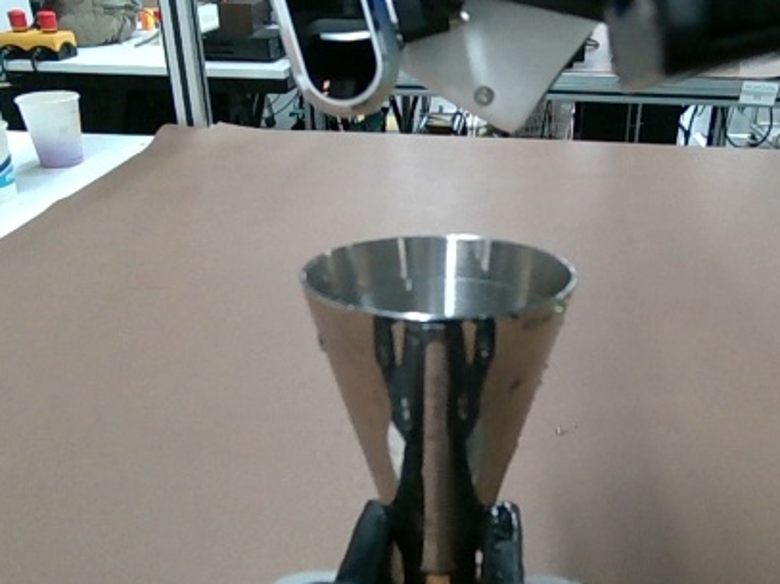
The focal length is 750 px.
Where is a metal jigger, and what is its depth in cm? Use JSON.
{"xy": [435, 326], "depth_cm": 10.8}
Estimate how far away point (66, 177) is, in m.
0.94
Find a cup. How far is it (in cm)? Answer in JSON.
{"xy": [52, 112], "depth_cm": 95.5}
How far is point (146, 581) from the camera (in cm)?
36.0
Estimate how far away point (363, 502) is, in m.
0.41
